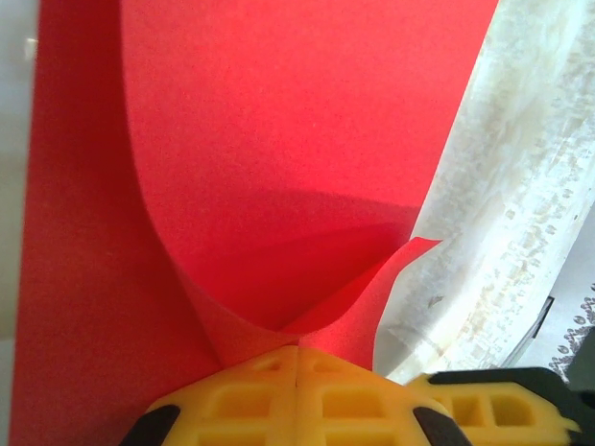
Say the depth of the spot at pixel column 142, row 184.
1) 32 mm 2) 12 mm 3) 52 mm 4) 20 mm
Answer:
3)
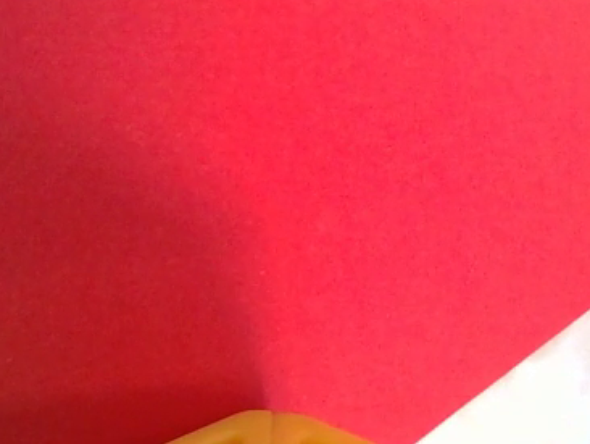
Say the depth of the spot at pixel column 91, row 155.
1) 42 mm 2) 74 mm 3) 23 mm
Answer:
2)
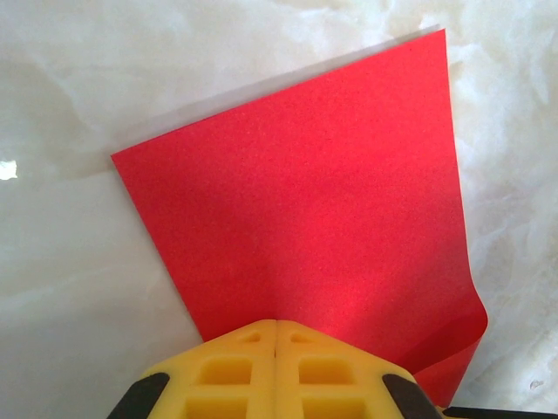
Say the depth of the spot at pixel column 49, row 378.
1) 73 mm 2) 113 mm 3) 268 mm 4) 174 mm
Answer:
1)
